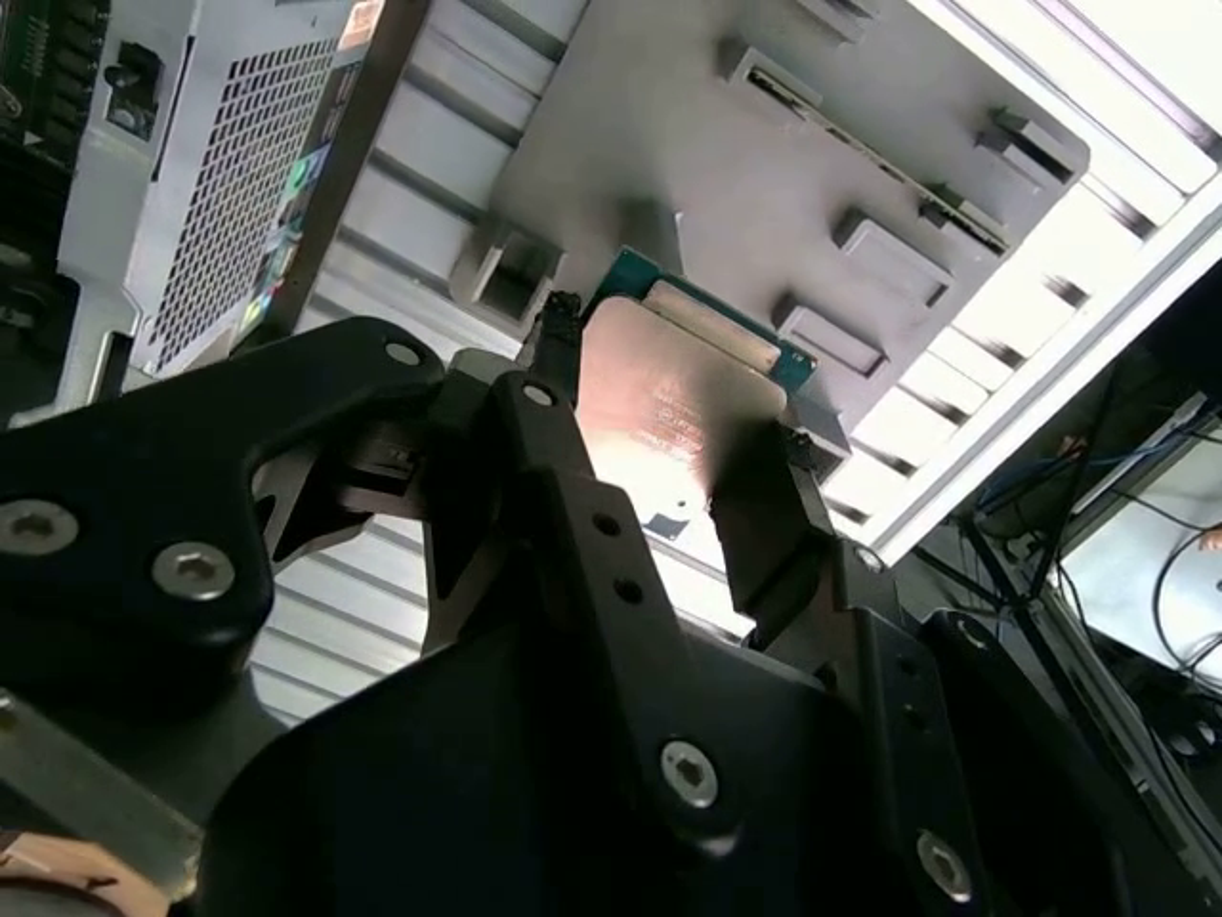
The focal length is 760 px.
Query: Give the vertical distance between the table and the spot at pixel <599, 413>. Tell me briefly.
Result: It's 8.9 inches up.
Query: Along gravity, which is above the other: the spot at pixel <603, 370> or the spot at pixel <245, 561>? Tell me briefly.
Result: It's the spot at pixel <245, 561>.
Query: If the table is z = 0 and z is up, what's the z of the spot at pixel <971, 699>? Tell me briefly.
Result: It's 11.2 inches up.
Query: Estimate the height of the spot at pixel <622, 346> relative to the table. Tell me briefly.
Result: It's 8.9 inches up.
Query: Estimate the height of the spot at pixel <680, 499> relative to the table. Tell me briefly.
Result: It's 8.8 inches up.
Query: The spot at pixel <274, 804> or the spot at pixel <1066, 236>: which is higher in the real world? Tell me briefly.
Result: It's the spot at pixel <274, 804>.
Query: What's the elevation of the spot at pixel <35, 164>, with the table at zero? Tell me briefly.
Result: Its height is 0.9 inches.
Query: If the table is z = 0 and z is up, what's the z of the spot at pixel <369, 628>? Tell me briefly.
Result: It's 0.0 inches up.
